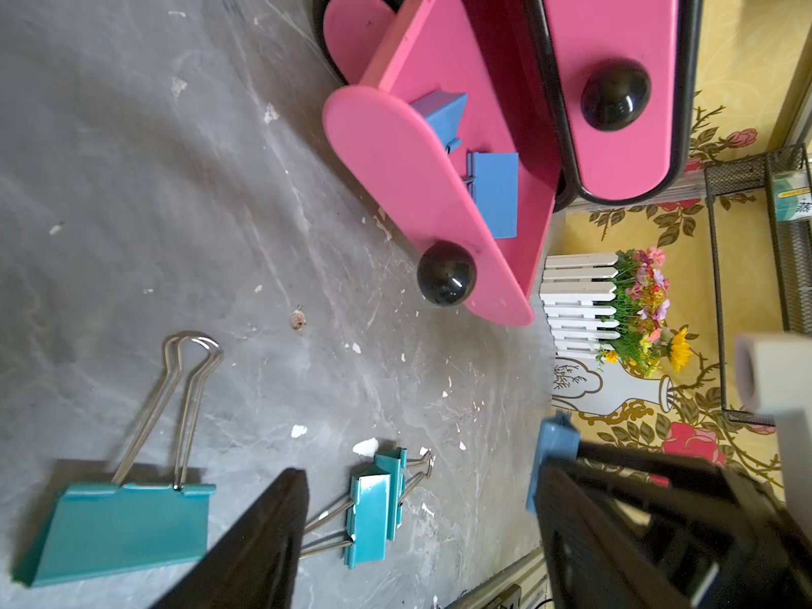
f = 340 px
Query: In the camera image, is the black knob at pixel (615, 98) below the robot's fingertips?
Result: no
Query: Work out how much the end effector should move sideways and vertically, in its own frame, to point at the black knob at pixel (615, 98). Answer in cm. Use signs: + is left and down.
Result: (-9.7, -9.4)
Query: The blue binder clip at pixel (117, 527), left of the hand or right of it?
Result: left
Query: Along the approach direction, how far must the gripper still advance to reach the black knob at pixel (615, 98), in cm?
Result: 12.5
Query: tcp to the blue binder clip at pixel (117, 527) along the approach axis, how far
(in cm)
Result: 0.8
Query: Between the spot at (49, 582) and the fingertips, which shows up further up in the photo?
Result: the fingertips
